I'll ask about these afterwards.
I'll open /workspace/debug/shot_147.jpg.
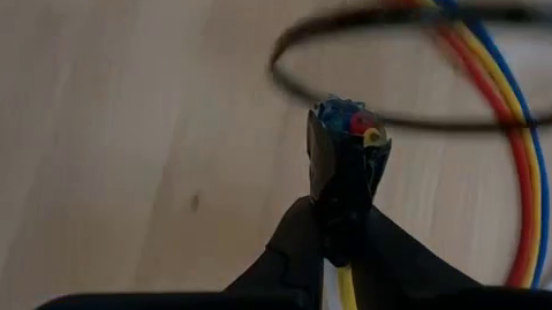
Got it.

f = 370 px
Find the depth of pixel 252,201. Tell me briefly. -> Depth: 16.0cm.
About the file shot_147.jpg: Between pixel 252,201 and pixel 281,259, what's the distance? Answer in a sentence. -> That's roughly 9.0cm.
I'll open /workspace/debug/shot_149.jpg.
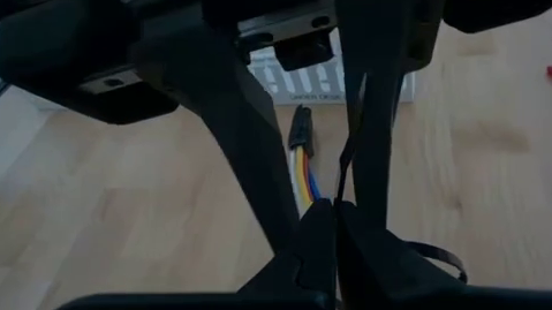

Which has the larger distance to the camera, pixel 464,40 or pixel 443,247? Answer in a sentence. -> My answer is pixel 464,40.
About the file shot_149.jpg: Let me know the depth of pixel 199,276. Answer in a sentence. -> I'd estimate 22.9cm.
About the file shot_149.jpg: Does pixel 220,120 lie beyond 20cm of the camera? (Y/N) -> N
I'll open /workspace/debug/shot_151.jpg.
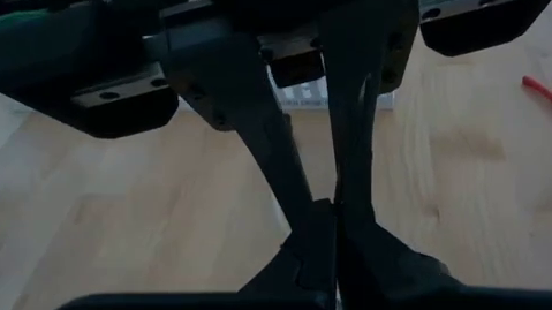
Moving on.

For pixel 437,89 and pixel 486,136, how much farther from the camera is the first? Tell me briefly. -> Roughly 4.5cm farther from the camera.
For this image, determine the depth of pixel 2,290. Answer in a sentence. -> It's 26.4cm away.
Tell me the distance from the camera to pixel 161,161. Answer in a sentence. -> The camera is 31.9cm from pixel 161,161.
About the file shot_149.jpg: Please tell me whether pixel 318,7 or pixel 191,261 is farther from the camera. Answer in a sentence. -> My answer is pixel 191,261.
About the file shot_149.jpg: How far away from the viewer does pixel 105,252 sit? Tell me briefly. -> 26.2cm, roughly.
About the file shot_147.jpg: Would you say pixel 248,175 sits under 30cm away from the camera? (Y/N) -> Y
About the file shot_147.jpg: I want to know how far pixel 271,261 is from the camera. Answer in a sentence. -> Pixel 271,261 sits about 7.1cm away.
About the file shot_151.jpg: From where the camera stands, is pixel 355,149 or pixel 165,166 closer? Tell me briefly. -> Should be pixel 355,149.
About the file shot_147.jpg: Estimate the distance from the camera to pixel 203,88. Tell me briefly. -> 16.0cm from the camera.
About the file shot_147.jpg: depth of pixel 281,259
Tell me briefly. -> About 7.1cm from the camera.
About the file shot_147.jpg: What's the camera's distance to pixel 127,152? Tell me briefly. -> About 14.8cm from the camera.
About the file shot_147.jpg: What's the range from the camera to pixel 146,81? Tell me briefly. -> 15.3cm from the camera.
